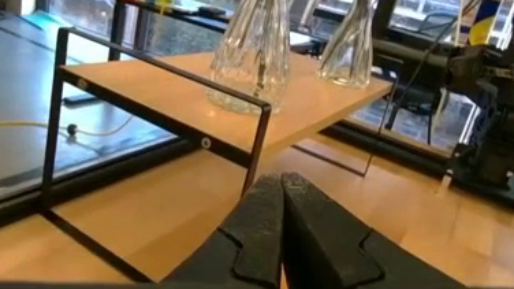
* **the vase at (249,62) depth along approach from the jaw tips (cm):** 25
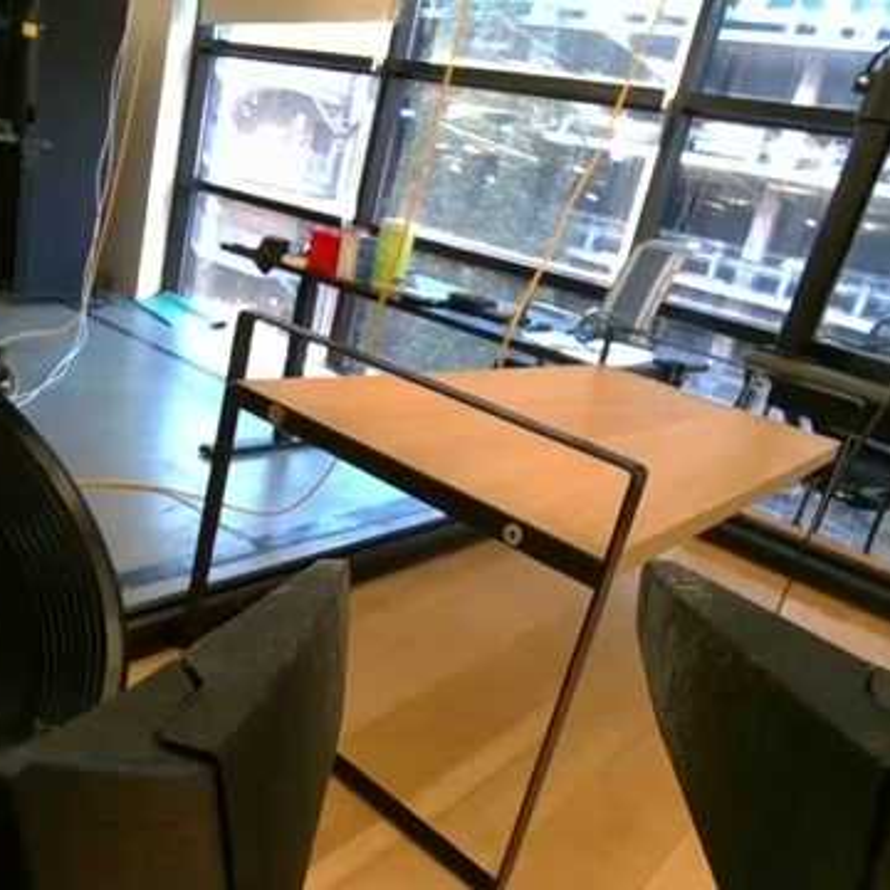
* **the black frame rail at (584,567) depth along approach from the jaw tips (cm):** 14
